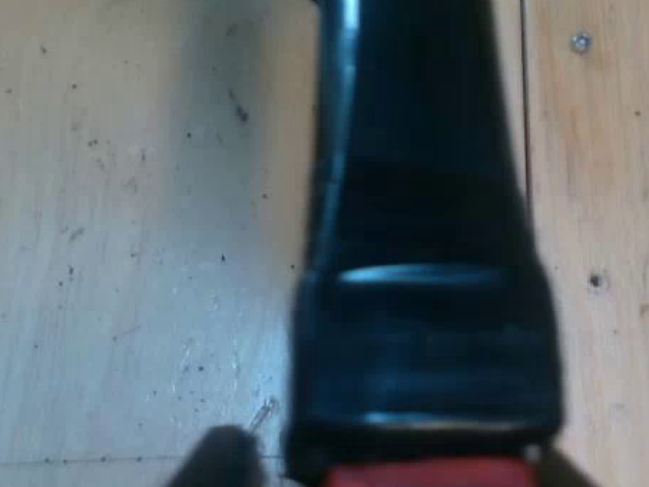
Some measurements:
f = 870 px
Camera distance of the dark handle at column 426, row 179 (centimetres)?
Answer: 9.3 centimetres
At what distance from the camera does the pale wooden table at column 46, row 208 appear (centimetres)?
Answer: 23.8 centimetres
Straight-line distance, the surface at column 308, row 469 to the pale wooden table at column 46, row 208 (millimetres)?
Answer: 172 millimetres
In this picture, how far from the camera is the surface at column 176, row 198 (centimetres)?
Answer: 24.0 centimetres
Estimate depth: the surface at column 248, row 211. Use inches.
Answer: 9.4 inches
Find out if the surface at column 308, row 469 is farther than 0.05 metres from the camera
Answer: Yes
